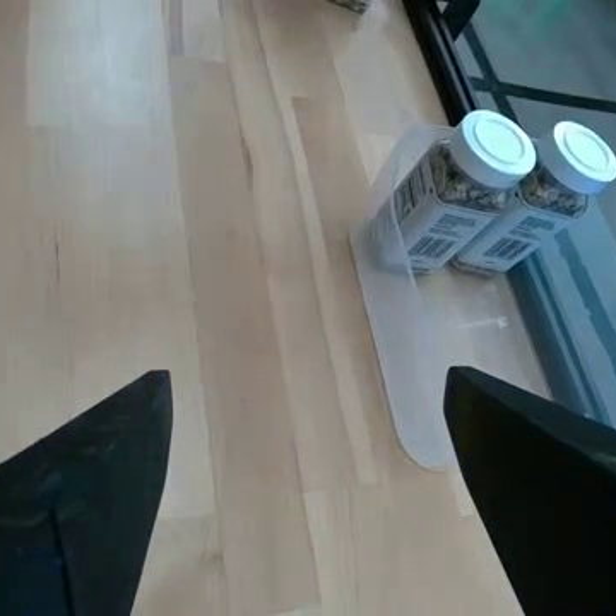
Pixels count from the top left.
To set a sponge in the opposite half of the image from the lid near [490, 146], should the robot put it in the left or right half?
Left.
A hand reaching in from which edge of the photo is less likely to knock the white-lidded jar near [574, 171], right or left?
Left.
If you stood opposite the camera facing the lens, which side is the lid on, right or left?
Left.
